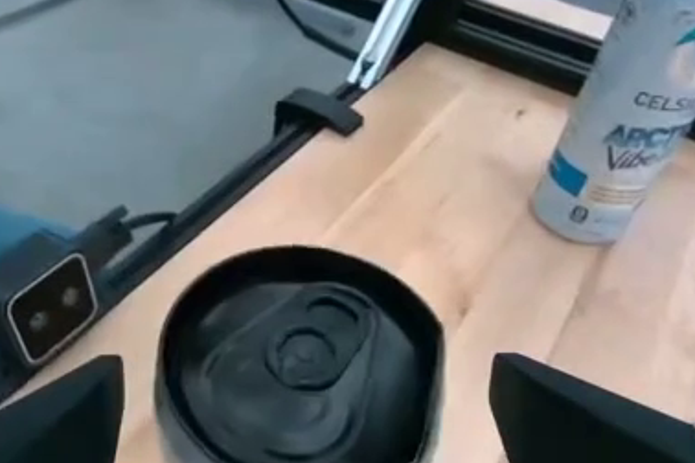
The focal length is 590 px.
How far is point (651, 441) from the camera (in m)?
0.070
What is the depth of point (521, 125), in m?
0.446
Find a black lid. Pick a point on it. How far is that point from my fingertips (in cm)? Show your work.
Where the fingertips would meet: at (316, 372), depth: about 10.9 cm
Black lid: at (302, 361), depth: about 11.0 cm
Ahead = object depth - fingertip depth = 11.0 - 10.9 = 0.1 cm
Right of the fingertips: about -0.3 cm
Down from the fingertips: about -0.2 cm
Straight-line distance = sqrt(ahead^2 + right^2 + down^2) = sqrt(0.1^2 + (-0.3)^2 + (-0.2)^2) = 0.4 cm
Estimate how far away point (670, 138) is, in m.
0.302
